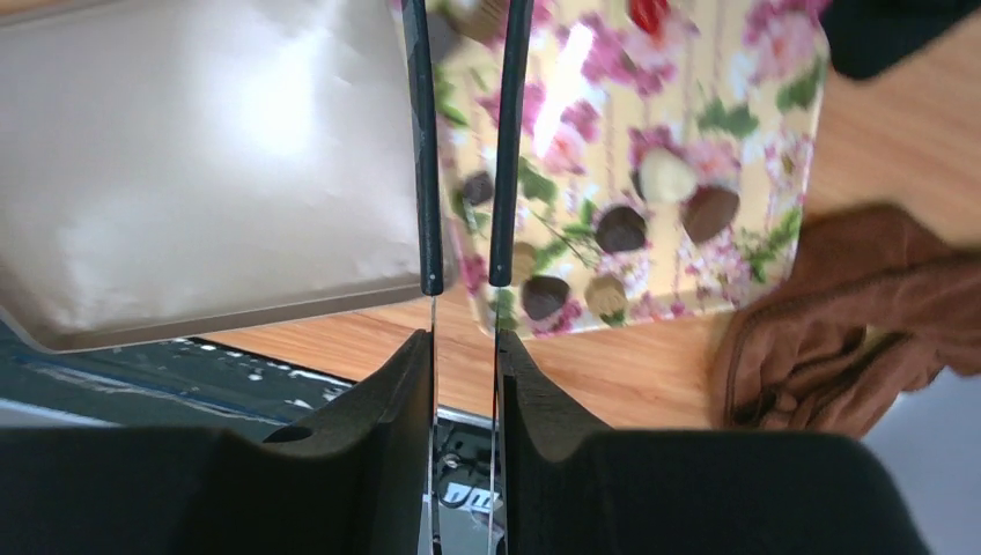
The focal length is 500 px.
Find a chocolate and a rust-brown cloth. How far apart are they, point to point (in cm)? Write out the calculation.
Chocolate: pixel (543, 289), depth ~ 33.7 cm
Rust-brown cloth: pixel (880, 276), depth ~ 31.3 cm
Offset across the image ~ 21.2 cm
Depth offset = 33.7 - 31.3 = 2.4 cm
Total distance = sqrt(offset across the image**2 + depth offset**2) = sqrt(21.2**2 + 2.4**2) = 21.3 cm
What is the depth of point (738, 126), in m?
0.287
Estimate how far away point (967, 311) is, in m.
0.327
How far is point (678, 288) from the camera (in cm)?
34.9
